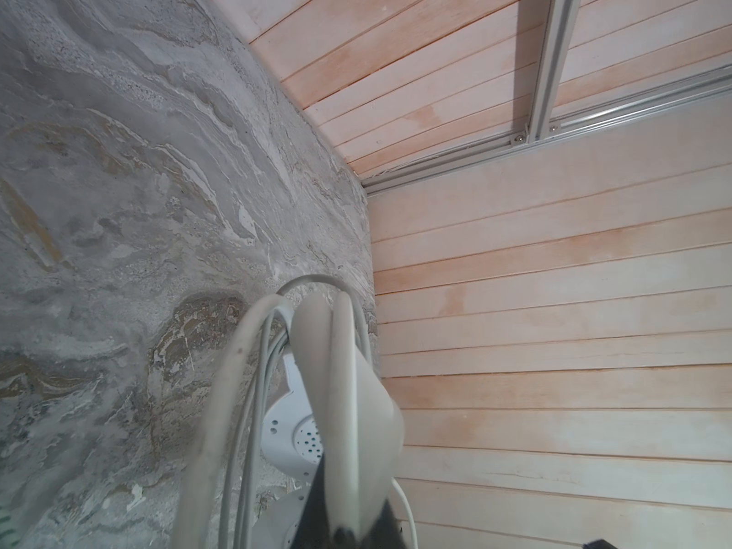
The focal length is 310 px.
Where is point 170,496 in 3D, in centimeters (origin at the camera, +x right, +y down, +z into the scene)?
(-14.5, 15.4, 21.4)

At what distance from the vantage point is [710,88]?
23.05 inches

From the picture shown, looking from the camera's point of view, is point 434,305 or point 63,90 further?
point 434,305

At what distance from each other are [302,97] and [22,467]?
54.1 centimetres

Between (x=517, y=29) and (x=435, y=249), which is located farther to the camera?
(x=435, y=249)

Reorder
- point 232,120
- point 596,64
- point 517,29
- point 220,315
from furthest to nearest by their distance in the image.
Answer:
point 596,64, point 517,29, point 232,120, point 220,315

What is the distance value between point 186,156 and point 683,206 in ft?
2.620

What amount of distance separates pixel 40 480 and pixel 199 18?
389 millimetres

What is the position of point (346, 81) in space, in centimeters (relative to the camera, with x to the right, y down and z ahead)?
(-3.4, -29.6, 51.4)

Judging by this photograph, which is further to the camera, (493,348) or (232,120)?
(493,348)

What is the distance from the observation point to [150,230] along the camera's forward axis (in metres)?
0.231

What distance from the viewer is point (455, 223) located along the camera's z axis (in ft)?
2.392

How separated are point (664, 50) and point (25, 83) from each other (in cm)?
80.6

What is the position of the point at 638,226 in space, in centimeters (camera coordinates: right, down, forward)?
(50.6, -8.3, 61.2)

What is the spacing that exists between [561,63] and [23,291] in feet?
2.124

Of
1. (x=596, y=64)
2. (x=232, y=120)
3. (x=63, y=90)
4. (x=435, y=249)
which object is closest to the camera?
(x=63, y=90)

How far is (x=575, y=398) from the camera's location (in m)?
0.604

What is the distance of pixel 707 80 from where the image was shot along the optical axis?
58.3 centimetres

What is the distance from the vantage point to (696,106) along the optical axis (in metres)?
0.607

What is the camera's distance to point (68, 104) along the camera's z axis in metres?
0.192

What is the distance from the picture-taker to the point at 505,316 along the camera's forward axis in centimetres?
66.6

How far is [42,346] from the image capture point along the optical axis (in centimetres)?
16.1

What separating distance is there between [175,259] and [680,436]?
0.794 meters
